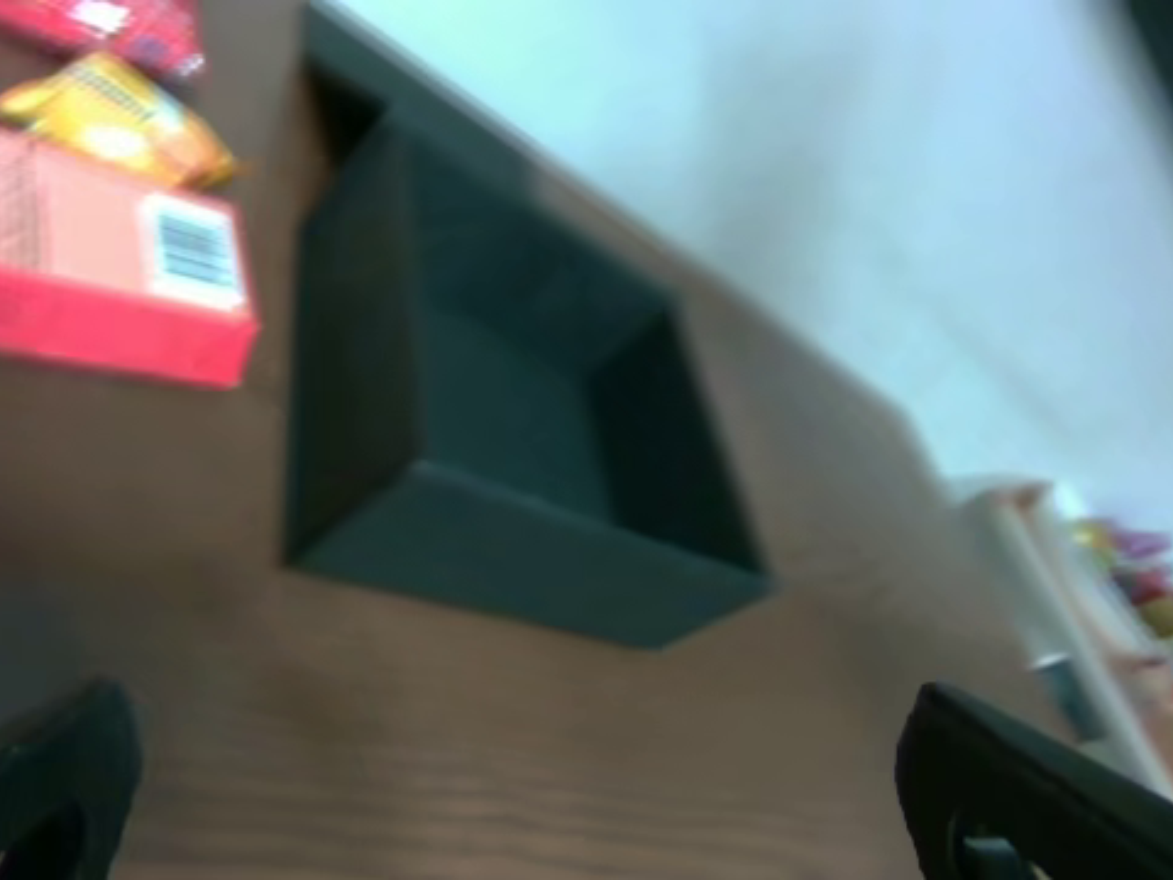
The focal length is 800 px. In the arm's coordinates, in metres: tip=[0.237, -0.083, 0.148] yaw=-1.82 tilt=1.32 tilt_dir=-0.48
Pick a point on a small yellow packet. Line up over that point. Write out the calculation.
Small yellow packet: pixel (96, 108)
Spot straight below the gripper: below the image
Error right in the image ≈ -0.094 m
Error up in the image ≈ 0.247 m
Image right, in the arm's axes = (cos(yaw), sin(yaw)) = (cos(-1.82), sin(-1.82)) = (-0.247, -0.969)
Image up, in the arm's axes = (-sin(yaw), cos(yaw)) = (0.969, -0.247)
Move = error right × image right + error up × image up = -0.094 × (-0.247, -0.969) + 0.247 × (0.969, -0.247) = (0.263, 0.030) m
Goal = tip + move = (0.237, -0.083) + (0.263, 0.030) = (0.500, -0.053) m
Length of the move = √(0.263² + 0.030²) = 0.265 m
Lined up already (within 0.02 m)? 0.265 ≥ 0.02, so no
